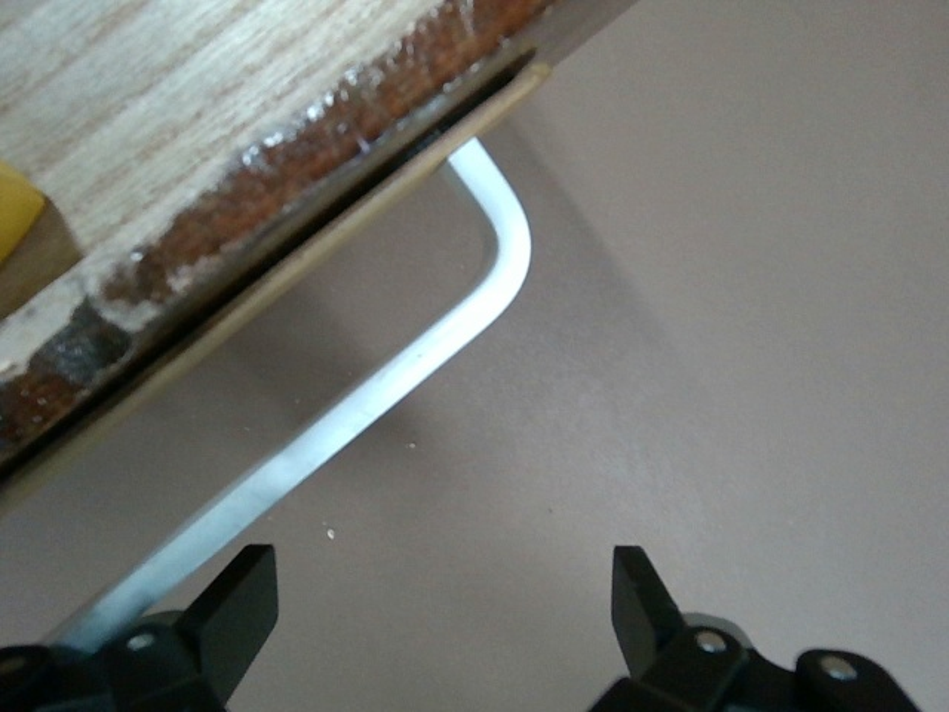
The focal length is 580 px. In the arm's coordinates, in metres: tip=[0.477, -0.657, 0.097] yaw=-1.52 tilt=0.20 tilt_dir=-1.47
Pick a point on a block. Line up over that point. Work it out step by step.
Block: at (12, 224)
Going straight down, the gripper lands at: (412, 477)
Gap right in the picture ≈ -0.130 m
Gap up in the picture ≈ 0.108 m
Picture right, in the arm's axes = (cos(yaw), sin(yaw)) = (cos(-1.52), sin(-1.52)) = (0.051, -0.999)
Picture up, in the arm's axes = (-sin(yaw), cos(yaw)) = (0.999, 0.051)
Move = gap right × picture right + gap up × picture up = -0.130 × (0.051, -0.999) + 0.108 × (0.999, 0.051) = (0.101, 0.135) m
Goal = tip + move = (0.477, -0.657) + (0.101, 0.135) = (0.578, -0.522) m
Distance to move = √(0.101² + 0.135²) = 0.169 m
Lined up before moving (within 0.02 m)? 0.169 ≥ 0.02, so no
